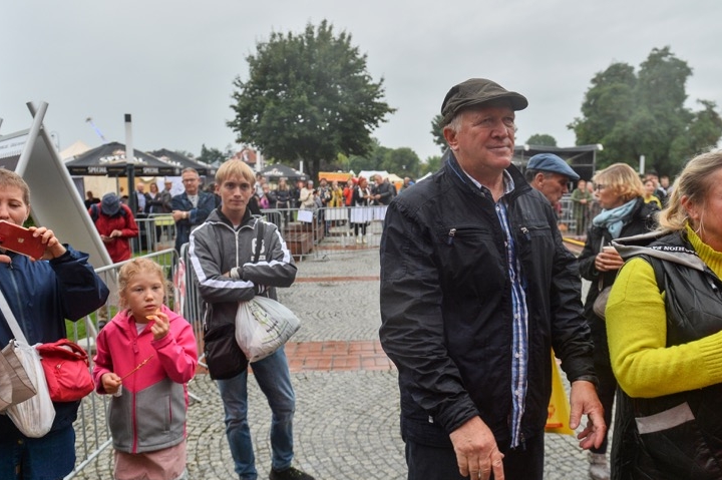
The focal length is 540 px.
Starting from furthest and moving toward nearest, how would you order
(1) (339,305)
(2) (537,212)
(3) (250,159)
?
(3) (250,159)
(1) (339,305)
(2) (537,212)

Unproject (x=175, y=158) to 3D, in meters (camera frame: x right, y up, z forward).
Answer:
(-7.74, 3.41, 22.97)

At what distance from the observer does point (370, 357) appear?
595cm

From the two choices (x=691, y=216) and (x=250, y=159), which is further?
(x=250, y=159)

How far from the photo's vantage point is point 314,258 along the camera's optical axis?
14.0 m

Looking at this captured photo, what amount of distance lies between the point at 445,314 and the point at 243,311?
160 centimetres

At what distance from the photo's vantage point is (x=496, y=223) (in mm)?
1925

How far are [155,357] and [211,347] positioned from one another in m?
0.42

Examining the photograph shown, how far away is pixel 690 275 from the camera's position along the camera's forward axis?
181 cm

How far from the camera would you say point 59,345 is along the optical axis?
2332 mm

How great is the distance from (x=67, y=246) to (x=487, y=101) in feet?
6.36

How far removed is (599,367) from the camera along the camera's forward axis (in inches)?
125

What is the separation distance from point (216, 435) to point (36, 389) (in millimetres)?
2243

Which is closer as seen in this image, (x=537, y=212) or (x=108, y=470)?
(x=537, y=212)

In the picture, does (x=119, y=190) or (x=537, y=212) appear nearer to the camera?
(x=537, y=212)

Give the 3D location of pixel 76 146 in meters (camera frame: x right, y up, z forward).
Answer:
(-15.21, 5.00, 29.63)

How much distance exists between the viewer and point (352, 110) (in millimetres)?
29129

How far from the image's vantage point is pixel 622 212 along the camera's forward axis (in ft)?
10.6

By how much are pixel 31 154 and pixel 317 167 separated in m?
26.6

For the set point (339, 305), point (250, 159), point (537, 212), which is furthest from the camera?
point (250, 159)

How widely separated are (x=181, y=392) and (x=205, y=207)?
4.45 m

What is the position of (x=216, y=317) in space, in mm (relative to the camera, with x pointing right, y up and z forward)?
(-852, -455, 3210)

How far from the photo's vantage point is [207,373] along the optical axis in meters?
5.51
